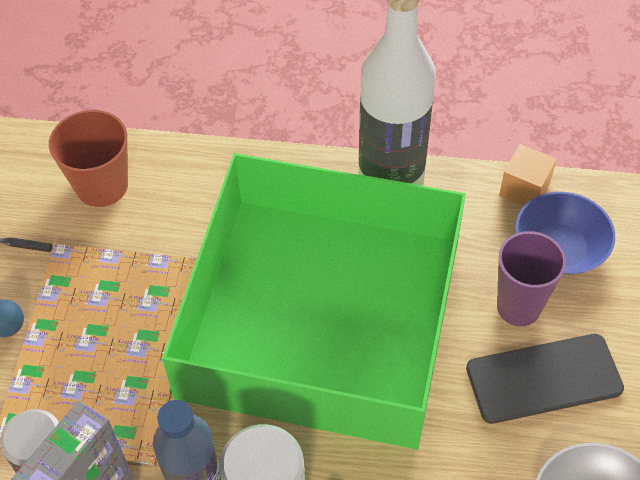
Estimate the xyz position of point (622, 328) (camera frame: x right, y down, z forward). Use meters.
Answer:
(0.319, 0.093, 1.137)

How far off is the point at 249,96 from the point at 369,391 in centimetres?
149.1

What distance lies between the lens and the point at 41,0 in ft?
8.78

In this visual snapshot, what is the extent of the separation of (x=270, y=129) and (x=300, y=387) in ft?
4.86

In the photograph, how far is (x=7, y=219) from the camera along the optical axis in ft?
4.02

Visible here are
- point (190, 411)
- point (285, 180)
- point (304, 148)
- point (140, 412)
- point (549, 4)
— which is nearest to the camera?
point (190, 411)

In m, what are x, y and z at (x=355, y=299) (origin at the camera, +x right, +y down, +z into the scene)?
(0.038, 0.064, 1.158)

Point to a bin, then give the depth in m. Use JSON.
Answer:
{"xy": [318, 300], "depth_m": 1.157}

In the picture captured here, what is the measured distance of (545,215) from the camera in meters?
1.21

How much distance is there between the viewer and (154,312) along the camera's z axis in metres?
1.14

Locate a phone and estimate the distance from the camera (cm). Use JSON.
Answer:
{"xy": [544, 378], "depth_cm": 109.7}

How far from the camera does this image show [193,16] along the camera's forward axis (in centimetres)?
263.7

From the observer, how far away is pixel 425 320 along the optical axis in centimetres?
114.2

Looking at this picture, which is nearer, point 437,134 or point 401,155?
point 401,155

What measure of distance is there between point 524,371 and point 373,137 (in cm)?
28.8

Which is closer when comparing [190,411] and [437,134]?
[190,411]

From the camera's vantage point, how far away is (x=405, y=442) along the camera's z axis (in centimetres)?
105.6

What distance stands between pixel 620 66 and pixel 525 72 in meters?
0.22

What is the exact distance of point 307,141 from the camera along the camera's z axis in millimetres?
2414
